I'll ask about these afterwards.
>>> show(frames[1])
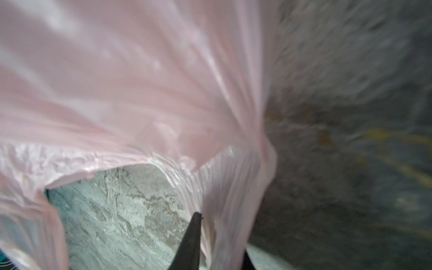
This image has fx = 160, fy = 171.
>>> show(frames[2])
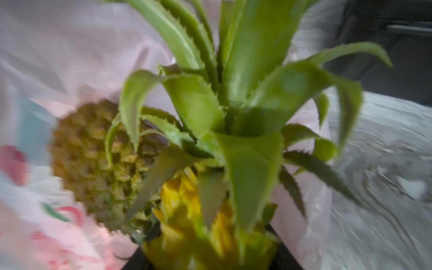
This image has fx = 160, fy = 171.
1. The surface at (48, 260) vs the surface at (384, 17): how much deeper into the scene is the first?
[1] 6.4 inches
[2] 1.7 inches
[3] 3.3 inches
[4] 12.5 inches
2
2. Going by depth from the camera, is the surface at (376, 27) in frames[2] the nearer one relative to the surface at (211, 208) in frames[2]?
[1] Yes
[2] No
2
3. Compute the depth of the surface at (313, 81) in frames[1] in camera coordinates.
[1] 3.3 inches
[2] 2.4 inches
2
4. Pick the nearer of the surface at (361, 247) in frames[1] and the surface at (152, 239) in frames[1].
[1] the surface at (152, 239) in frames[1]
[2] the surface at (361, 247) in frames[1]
2
